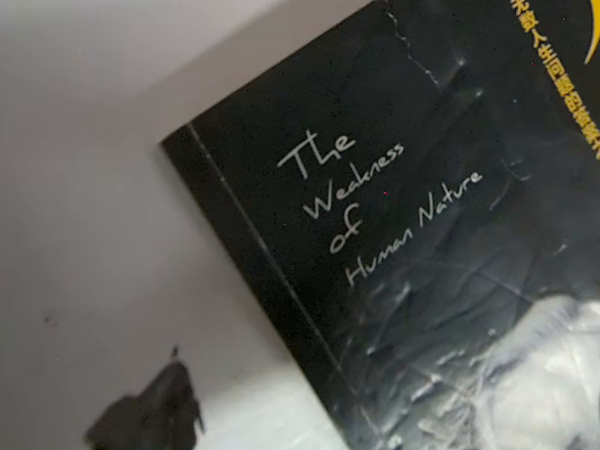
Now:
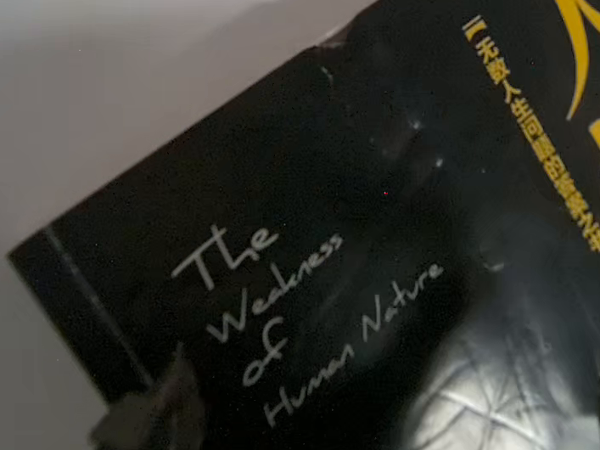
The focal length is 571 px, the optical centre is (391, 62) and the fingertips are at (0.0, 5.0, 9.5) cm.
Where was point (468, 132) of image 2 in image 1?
[502, 69]
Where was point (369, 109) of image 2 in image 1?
[425, 47]
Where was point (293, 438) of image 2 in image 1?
[367, 296]
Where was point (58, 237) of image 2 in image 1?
[196, 131]
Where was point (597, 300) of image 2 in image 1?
out of view
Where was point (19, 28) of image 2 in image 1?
out of view
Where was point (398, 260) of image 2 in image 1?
[447, 167]
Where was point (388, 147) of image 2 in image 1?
[439, 78]
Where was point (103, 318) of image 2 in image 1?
[229, 193]
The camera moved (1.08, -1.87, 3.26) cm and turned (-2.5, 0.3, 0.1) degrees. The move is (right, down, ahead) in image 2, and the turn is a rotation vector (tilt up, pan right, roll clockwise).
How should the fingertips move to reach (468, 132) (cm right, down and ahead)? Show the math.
Match in image 1: (502, 69)
Lens distortion: small
Without the rotation = (502, 69) rotated by (2.5, -0.3, -0.1) degrees = (499, 44)
Parallax in y = 44 - 132 = -88 px
Pixels from centre = 44 - 62 = -18 px
Depth = (focal length * move down - pixels from centre * move ahead) / parallax = (571 * (-1.87) - (-18) * 3.26) / (-88) = (-1067.77 - (-58.68)) / (-88) = -1009.09 / (-88) = 11.5 cm
Right of the camera = (x - centre x) * depth / focal length = (468 - 391) * 11.5 / 571 = 1.6 cm
Down from the camera = (y - centre y) * depth / focal length = (132 - 62) * 11.5 / 571 = 1.4 cm
From the fingertips = (right, down, depth) - fingertips = (1.6, 1.4, 11.5) - (0.0, 5.0, 9.5) = (1.6, -3.6, 2.0) cm
Between the fingers? no
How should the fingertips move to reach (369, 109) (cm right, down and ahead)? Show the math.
Match in image 1: (425, 47)
Lens distortion: small
Without the rotation = (425, 47) rotated by (2.5, -0.3, -0.1) degrees = (422, 22)
Parallax in y = 22 - 109 = -87 px
Pixels from centre = 22 - 62 = -40 px
Depth = (focal length * move down - pixels from centre * move ahead) / parallax = (571 * (-1.87) - (-40) * 3.26) / (-87) = (-1067.77 - (-130.4)) / (-87) = -937.37 / (-87) = 10.8 cm
Right of the camera = (x - centre x) * depth / focal length = (369 - 391) * 10.8 / 571 = -0.4 cm
Down from the camera = (y - centre y) * depth / focal length = (109 - 62) * 10.8 / 571 = 0.9 cm
From the fingertips = (right, down, depth) - fingertips = (-0.4, 0.9, 10.8) - (0.0, 5.0, 9.5) = (-0.4, -4.1, 1.3) cm
Between the fingers? no
